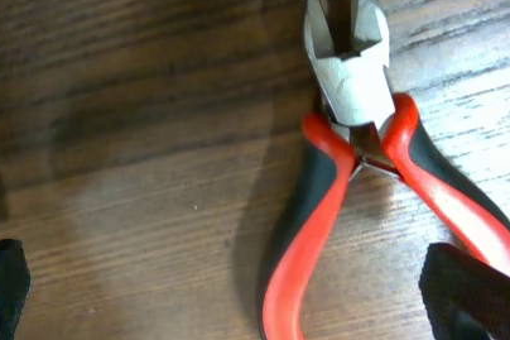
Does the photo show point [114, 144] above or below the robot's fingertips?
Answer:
above
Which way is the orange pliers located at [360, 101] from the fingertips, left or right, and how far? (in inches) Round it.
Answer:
1 right
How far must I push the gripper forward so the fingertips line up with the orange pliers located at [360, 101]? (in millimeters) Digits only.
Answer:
6
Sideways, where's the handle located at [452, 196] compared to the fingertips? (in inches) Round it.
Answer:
2 right
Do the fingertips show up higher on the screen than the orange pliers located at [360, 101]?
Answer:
no
